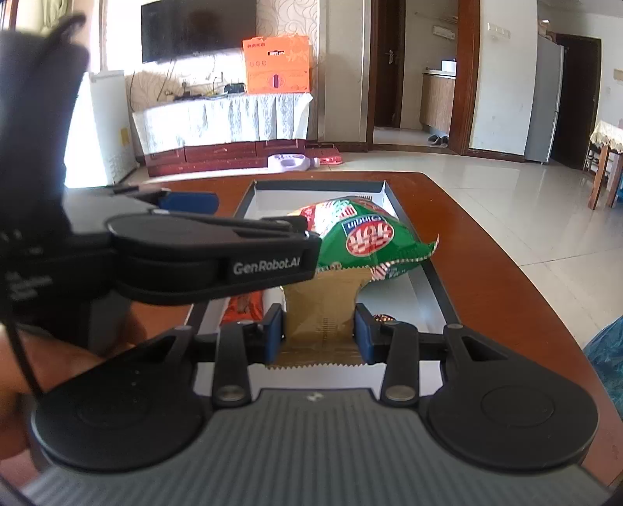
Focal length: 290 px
### Is the chip bag at column 362, row 238 out past 0.11 m from the camera? Write 1 for yes and 0 for no.
1

### What is the distance between the point at column 343, row 56 and the tray at column 436, row 288, measured point to point?
2.24 m

### From the chip bag at column 362, row 238, how far is the gold-brown packet at column 319, row 308?
0.11 m

### I want to know how far the gold-brown packet at column 319, row 308 is from the camera.
0.12 m

### Estimate the distance between the camera and the point at column 169, row 57.
1.68 m

### Tell me which of the point at column 111, row 64 and the tray at column 436, row 288 is more distant from the lens.
The point at column 111, row 64

### The point at column 354, row 115 is less than 1.3 m from camera, true? Write 1 for yes and 0 for no.
0

### Tell me the distance from the viewpoint to the point at column 505, row 337.
0.20 m

